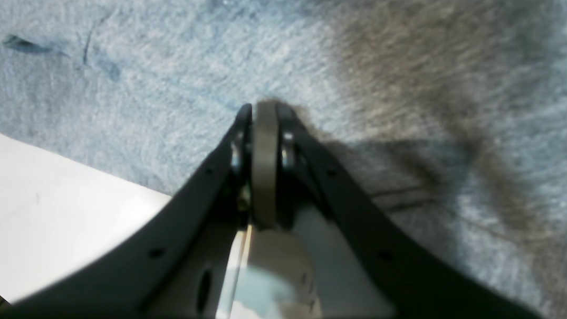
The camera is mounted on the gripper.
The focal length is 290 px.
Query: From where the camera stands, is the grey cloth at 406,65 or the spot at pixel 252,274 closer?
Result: The grey cloth at 406,65.
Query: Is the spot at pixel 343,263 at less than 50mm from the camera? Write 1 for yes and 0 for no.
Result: 0
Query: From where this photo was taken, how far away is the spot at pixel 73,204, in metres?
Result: Somewhere near 0.173m.
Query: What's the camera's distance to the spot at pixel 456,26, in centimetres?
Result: 9.1cm from the camera.
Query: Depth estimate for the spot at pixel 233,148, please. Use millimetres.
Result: About 91mm.
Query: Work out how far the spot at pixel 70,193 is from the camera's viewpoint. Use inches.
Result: Roughly 6.8in.
